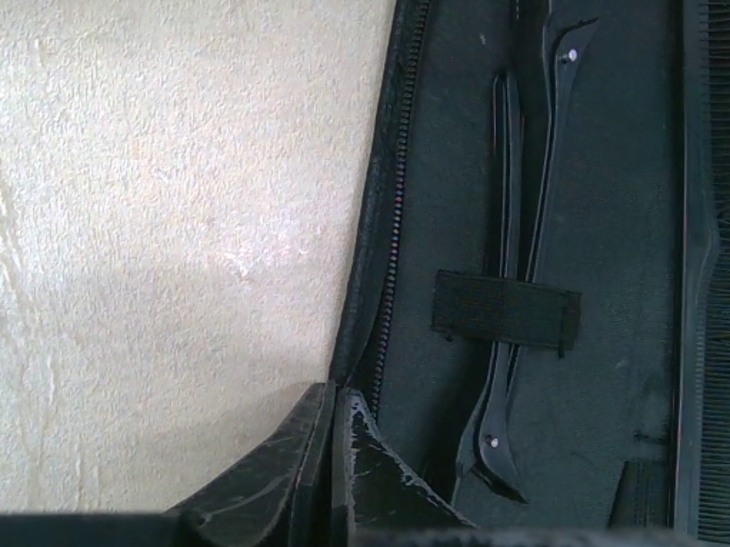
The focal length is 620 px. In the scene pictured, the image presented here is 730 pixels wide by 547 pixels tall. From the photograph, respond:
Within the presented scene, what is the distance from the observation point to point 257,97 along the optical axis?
0.510 feet

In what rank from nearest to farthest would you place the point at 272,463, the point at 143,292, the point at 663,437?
the point at 272,463, the point at 143,292, the point at 663,437

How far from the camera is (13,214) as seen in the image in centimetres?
13.8

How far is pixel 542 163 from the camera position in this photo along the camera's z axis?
170 mm

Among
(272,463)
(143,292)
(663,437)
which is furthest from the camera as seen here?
(663,437)

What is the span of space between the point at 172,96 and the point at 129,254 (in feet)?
0.13

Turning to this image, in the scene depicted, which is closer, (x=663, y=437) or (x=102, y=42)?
(x=102, y=42)

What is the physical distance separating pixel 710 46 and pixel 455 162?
89 mm

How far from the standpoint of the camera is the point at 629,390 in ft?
0.56

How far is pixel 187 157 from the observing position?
0.15m

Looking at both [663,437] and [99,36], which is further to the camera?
[663,437]

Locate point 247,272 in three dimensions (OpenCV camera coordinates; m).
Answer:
(-0.029, 0.000, 0.152)

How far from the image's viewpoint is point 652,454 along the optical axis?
0.17m

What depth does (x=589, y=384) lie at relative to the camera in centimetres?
16.9

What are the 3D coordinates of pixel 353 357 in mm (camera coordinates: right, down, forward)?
(-3, 22, 156)

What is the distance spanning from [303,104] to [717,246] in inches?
4.94

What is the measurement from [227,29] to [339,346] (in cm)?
8.4

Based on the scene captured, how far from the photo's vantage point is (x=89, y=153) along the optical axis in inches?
5.64

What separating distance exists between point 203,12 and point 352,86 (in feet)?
0.13

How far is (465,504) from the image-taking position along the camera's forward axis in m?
0.16

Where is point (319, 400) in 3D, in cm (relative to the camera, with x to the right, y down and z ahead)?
(-1.0, 2.7, 13.0)

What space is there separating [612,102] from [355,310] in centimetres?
9.7
